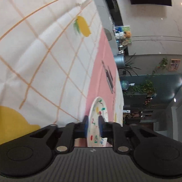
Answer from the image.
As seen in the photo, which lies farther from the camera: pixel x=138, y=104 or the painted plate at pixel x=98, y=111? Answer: pixel x=138, y=104
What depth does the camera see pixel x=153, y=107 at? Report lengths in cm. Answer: around 399.4 cm
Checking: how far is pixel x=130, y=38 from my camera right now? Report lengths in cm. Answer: around 162.9 cm
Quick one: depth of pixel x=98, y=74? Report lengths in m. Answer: around 0.225 m
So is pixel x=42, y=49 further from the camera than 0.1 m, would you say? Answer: no
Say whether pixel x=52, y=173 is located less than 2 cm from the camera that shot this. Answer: no
